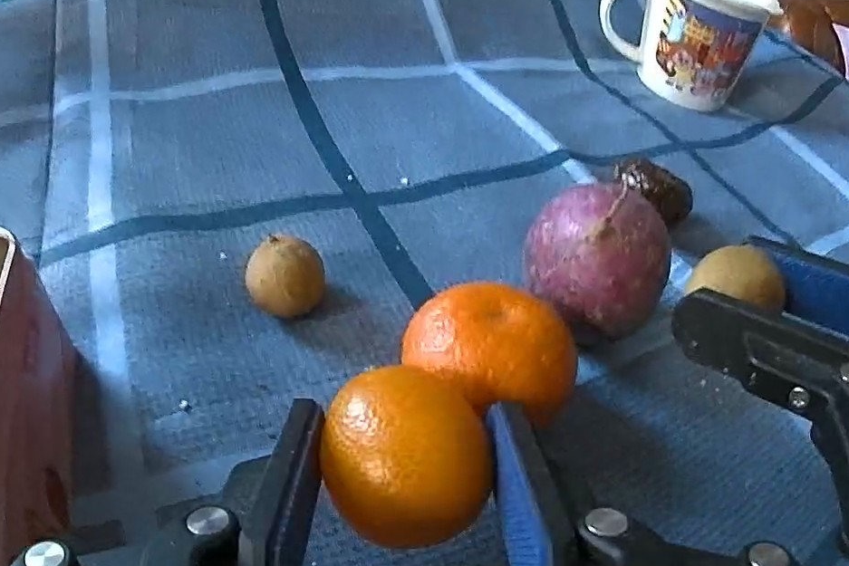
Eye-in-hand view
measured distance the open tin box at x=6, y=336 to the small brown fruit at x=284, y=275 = 0.084m.
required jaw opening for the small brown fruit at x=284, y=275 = 0.026m.
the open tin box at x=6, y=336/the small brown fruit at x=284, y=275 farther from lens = The small brown fruit.
